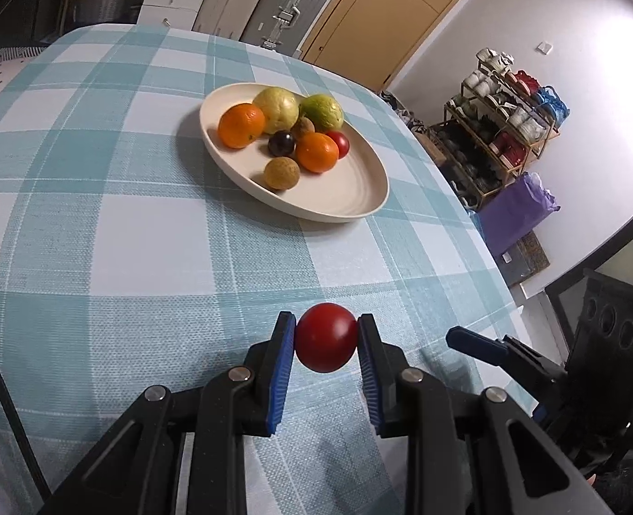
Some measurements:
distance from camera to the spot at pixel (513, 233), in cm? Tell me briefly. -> That's 158.7 centimetres.
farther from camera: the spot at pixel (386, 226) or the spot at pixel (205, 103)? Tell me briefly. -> I think the spot at pixel (386, 226).
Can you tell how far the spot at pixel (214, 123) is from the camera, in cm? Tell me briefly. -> Roughly 27.1 centimetres from the viewpoint.
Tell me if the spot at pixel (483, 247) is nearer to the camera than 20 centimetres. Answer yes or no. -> No
